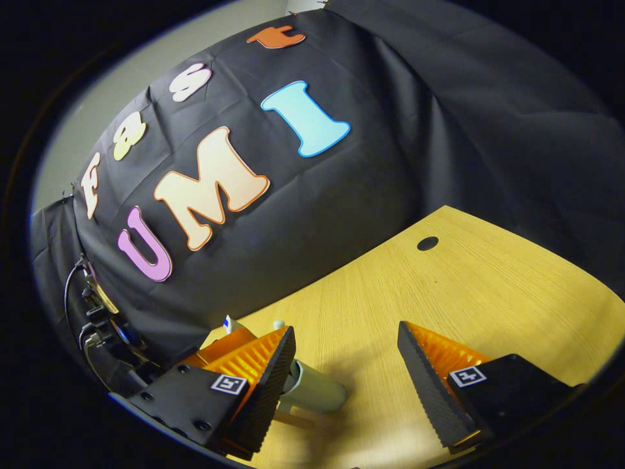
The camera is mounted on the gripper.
**Question:** Range to the wooden desktop at (479, 293)? Answer in cm. Tell me briefly.
**Answer:** The distance from the camera to the wooden desktop at (479, 293) is 22.4 centimeters.

**Question:** Range to point (445, 178)? Answer in cm. Tell me briefly.
**Answer:** The distance from the camera to point (445, 178) is 49.8 centimeters.

**Question:** Range to point (325, 113)? Answer in cm. Tell me briefly.
**Answer:** The distance from the camera to point (325, 113) is 49.8 centimeters.

**Question:** Range to the pale green cup at (316, 392)? Answer in cm. Tell me briefly.
**Answer:** The distance from the camera to the pale green cup at (316, 392) is 17.4 centimeters.

**Question:** Range to point (368, 176)? Answer in cm. Tell me briefly.
**Answer:** The distance from the camera to point (368, 176) is 53.0 centimeters.

